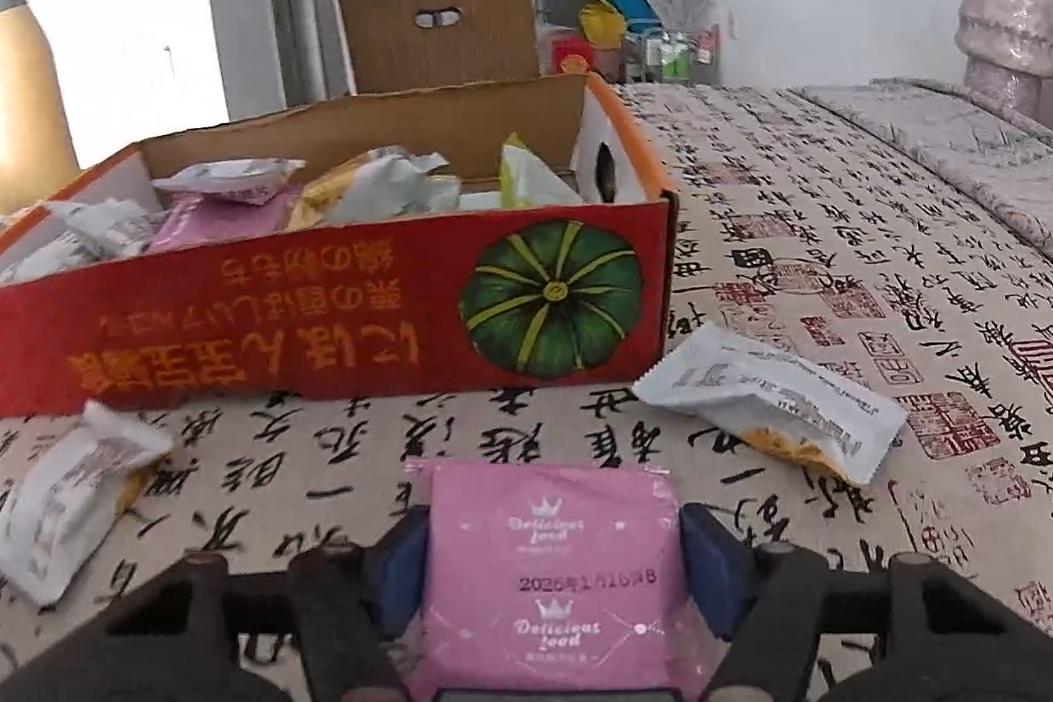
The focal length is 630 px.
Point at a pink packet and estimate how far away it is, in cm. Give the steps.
Location: (554, 571)
Opposite edges: (426, 582), (683, 577)
Span in pixels = √((683 - 426)² + (582 - 577)²) = 257 px
True span ≈ 5.0 cm
Depth = focal length · true span / span in pixels = 630 · 5.0 / 257 = 12.3 cm
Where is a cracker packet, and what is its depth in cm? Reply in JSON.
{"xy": [789, 407], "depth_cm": 18.1}
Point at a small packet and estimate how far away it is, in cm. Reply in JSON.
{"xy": [62, 510], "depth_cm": 15.3}
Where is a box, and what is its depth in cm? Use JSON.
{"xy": [536, 297], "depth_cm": 20.0}
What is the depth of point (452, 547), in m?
0.119
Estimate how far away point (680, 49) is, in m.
1.775
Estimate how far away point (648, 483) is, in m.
0.131
